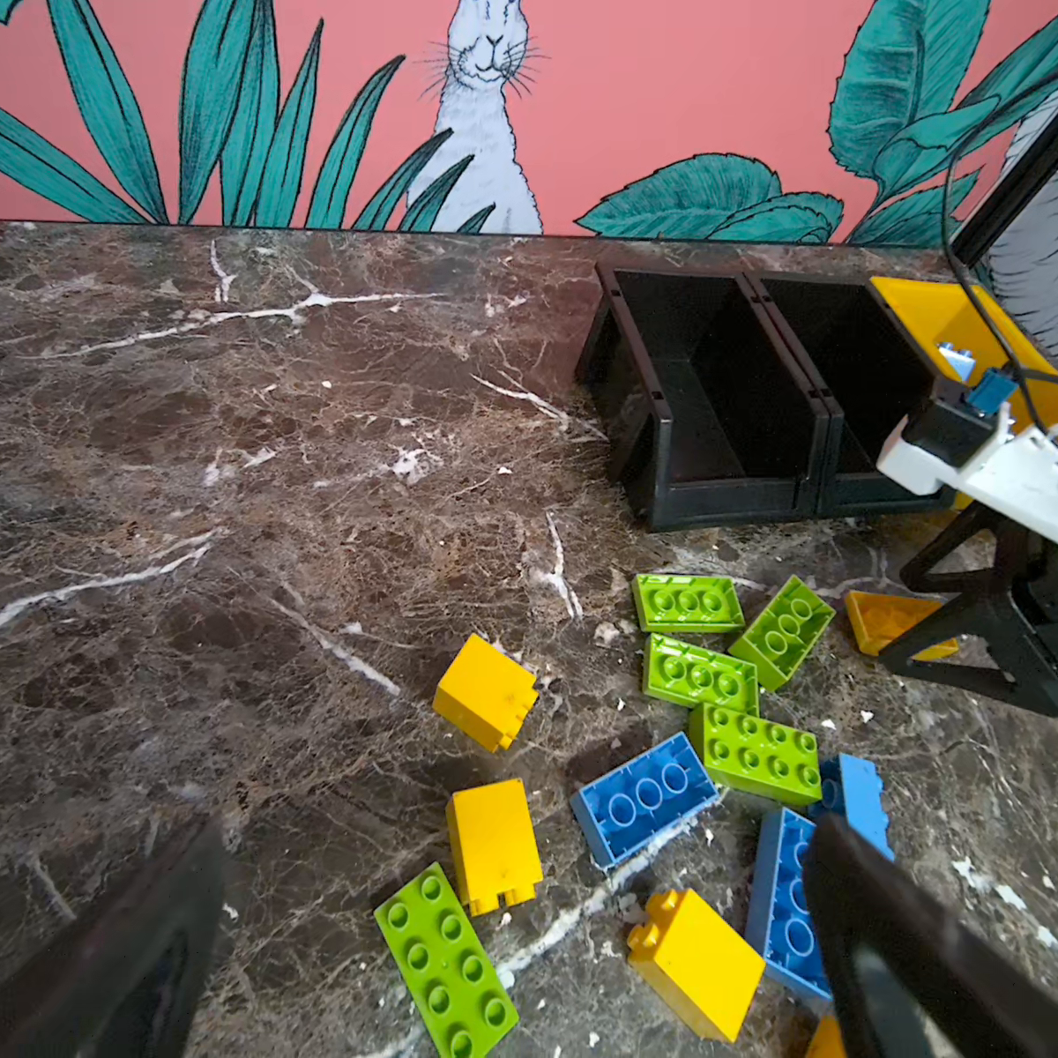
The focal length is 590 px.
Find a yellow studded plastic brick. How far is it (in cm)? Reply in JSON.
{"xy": [692, 957], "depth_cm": 24.2}
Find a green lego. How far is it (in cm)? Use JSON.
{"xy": [468, 1011], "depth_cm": 23.5}
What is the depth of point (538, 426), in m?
0.432
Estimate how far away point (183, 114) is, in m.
0.448
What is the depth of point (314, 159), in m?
0.497
